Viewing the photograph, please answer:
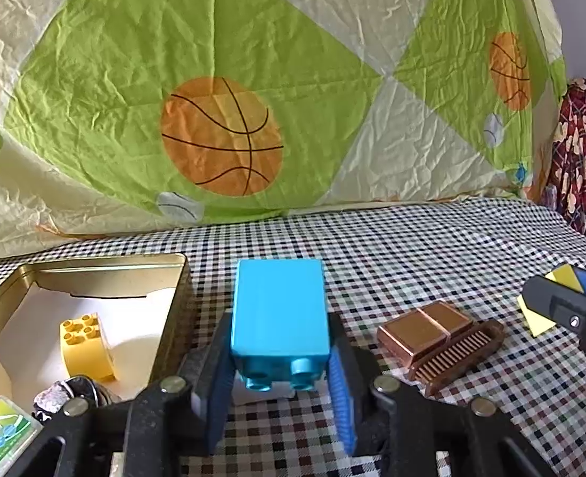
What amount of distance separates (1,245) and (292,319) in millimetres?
502

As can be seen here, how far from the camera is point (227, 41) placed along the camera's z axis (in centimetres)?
34.0

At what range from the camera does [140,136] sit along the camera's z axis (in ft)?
1.166

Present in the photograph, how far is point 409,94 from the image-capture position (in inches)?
17.15

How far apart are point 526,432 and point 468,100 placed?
50.8 centimetres

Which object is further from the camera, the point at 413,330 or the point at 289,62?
the point at 289,62

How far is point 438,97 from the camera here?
450 mm

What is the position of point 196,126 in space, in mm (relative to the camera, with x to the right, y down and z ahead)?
(-117, -138, 372)

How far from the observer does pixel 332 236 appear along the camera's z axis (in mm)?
421

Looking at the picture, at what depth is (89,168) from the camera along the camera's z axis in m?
0.359

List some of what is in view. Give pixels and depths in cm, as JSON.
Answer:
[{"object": "light blue toy brick", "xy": [278, 308], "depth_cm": 10.6}, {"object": "open gold tin", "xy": [177, 302], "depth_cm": 22.1}, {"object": "yellow brick", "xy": [87, 345], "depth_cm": 17.3}, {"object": "basketball-print sheet", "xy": [220, 132], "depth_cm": 38.4}]

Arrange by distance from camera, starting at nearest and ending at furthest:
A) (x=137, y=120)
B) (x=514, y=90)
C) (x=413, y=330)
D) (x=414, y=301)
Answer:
(x=413, y=330)
(x=414, y=301)
(x=137, y=120)
(x=514, y=90)

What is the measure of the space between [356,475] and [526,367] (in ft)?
0.527

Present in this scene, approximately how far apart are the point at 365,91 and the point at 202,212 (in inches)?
11.22

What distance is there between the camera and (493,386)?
0.607 feet

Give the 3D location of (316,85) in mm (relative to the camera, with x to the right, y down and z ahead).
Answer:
(32, -200, 394)

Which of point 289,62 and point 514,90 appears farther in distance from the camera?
point 514,90

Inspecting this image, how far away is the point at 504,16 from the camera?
421 mm
